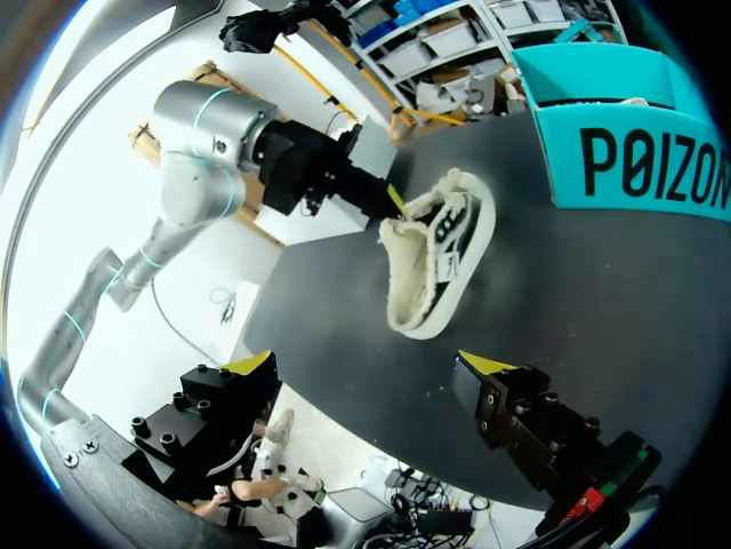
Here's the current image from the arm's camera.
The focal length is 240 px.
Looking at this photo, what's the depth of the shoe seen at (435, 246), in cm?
27 centimetres.

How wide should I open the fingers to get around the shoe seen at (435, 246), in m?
0.14 metres.

